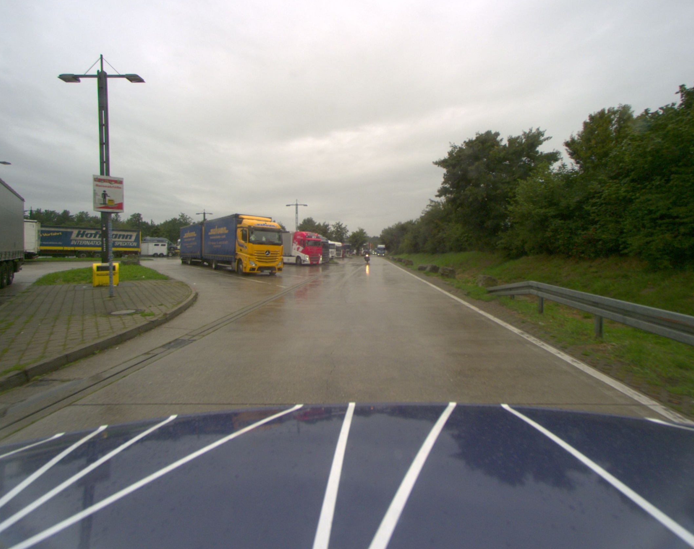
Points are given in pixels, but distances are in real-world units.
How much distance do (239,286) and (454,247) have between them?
2050cm

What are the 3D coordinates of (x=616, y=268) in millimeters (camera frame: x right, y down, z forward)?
(8726, -207, 9447)

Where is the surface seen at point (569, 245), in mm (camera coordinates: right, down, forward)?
(8974, -1166, 11730)

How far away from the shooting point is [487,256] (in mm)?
20417

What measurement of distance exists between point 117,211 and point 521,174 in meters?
20.5

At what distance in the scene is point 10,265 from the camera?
12.5 metres

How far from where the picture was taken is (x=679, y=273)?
7204 mm

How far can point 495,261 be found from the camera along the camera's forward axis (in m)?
19.0

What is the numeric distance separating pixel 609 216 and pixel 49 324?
51.6 feet

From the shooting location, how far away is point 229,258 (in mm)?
20710

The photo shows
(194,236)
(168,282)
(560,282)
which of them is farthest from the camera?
(194,236)

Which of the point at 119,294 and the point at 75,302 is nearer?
the point at 75,302

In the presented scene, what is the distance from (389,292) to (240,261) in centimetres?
1185

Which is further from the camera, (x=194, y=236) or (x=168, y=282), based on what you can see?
(x=194, y=236)

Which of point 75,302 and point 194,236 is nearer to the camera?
point 75,302

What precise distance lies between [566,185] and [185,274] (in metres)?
21.9

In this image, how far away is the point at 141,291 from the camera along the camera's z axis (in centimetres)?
1091

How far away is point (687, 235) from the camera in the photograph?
6855 mm

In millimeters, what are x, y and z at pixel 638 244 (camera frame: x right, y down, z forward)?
(7861, -827, 7820)

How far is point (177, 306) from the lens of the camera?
8.74 m

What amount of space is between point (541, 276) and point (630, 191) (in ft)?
14.7

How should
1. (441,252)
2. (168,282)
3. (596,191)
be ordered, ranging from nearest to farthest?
1. (596,191)
2. (168,282)
3. (441,252)

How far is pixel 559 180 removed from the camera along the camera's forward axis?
43.2 feet
